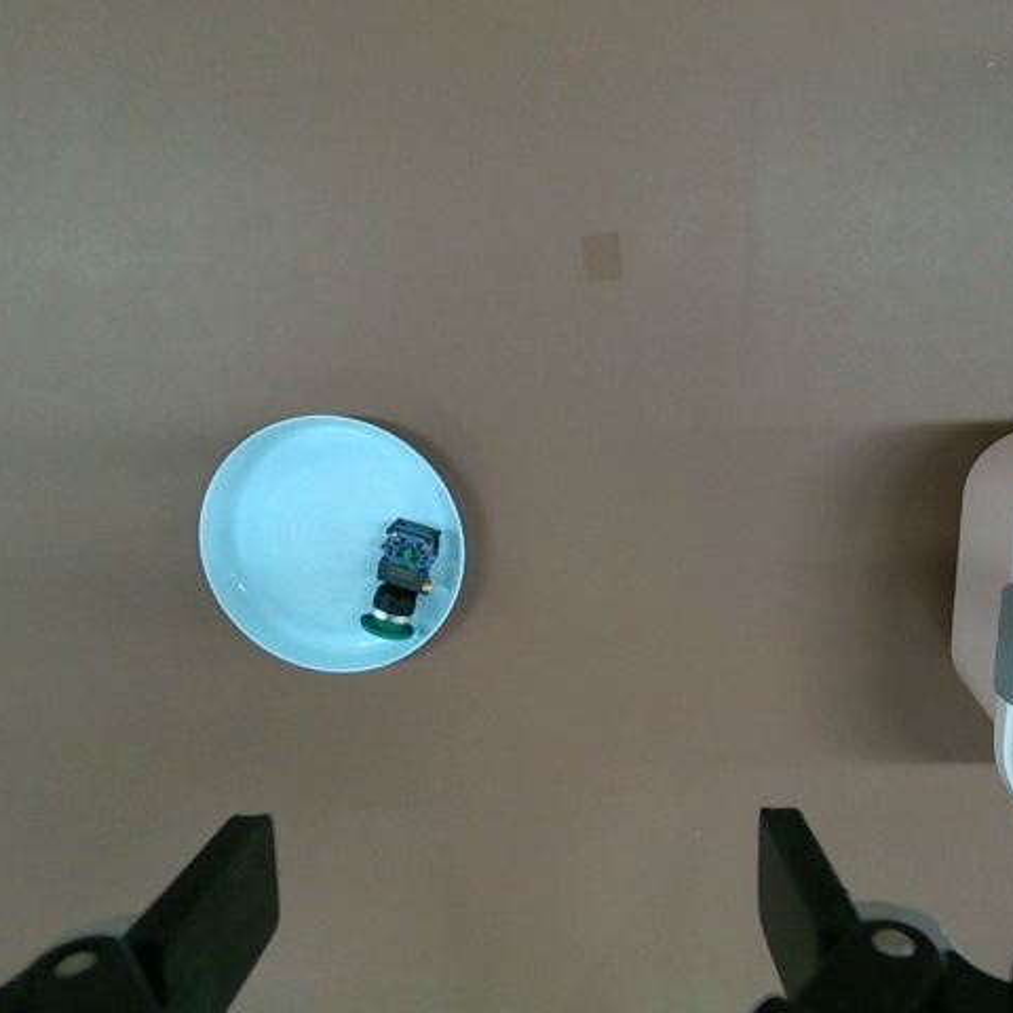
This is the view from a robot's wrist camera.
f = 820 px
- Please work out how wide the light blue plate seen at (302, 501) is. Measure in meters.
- Something like 0.184 m.
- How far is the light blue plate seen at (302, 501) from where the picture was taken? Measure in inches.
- It's roughly 22.6 in from the lens.
